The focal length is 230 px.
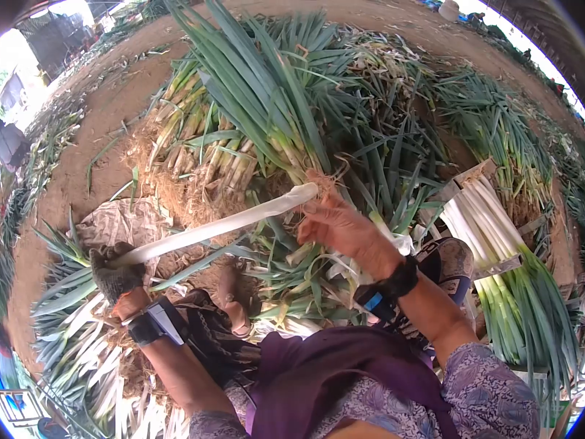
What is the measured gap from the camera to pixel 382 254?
0.29 metres

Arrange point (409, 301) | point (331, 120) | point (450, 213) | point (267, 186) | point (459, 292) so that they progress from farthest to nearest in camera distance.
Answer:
point (331, 120) > point (267, 186) > point (450, 213) > point (459, 292) > point (409, 301)

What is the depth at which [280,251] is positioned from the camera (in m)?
0.76

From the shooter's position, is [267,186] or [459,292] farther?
[267,186]

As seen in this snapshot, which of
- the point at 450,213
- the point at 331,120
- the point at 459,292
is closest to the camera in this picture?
the point at 459,292

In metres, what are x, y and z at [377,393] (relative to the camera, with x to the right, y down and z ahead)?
(0.099, 0.198, 0.187)

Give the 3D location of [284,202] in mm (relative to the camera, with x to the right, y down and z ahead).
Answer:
(-10, -22, 287)

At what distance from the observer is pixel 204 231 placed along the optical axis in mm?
273

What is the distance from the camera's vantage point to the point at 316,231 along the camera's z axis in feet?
1.10

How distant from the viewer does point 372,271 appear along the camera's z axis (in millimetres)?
296

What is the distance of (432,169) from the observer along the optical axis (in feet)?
2.59

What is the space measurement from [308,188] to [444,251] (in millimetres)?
276

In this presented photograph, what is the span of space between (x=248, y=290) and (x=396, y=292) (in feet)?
1.79

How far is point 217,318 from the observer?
0.40 m

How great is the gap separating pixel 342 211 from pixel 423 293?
0.16 metres

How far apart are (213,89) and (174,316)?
1.909ft

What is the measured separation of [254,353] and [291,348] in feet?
0.26

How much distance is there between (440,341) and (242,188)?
2.034 ft

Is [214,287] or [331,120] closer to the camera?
[214,287]

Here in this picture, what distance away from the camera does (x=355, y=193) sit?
2.363 ft

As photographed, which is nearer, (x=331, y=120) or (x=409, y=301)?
(x=409, y=301)

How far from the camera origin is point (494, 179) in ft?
2.45

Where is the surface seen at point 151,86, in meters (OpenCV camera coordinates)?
(-1.090, -1.054, 1.265)
